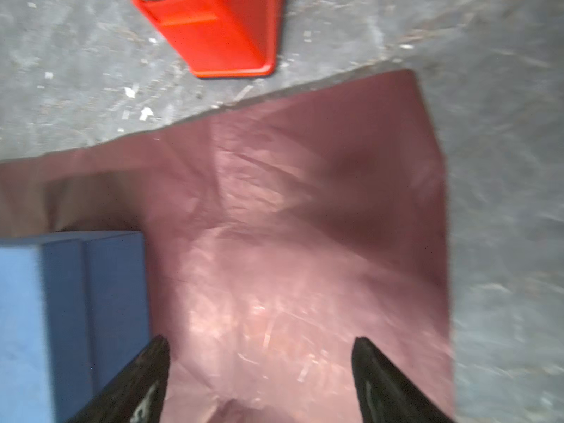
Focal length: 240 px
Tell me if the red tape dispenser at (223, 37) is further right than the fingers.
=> no
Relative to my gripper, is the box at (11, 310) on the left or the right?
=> left
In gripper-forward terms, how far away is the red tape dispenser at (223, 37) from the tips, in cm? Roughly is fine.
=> 8 centimetres
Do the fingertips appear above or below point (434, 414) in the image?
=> above
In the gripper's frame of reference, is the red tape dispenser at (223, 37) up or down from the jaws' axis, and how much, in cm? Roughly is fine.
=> up by 11 centimetres
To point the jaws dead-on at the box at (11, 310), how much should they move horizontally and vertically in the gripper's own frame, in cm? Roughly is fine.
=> left by 15 centimetres / down by 3 centimetres
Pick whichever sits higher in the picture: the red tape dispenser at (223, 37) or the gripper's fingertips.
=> the red tape dispenser at (223, 37)
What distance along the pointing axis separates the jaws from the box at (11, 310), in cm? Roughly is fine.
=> 4 centimetres
